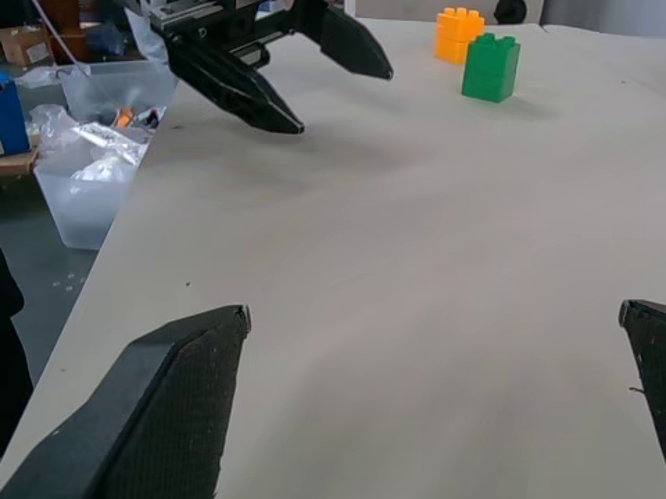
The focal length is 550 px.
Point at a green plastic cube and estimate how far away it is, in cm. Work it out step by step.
Position in the image: (491, 65)
Edges: (485, 100), (496, 37)
Span in pixels = √((496 − 485)² + (100 − 37)²) = 64 px
Real span ≈ 4.4 cm
Depth = focal length × real span ÷ span in pixels = 550 × 4.4 ÷ 64 = 37.8 cm
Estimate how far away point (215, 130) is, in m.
0.30
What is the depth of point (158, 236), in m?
0.21
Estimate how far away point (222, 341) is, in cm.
8.9
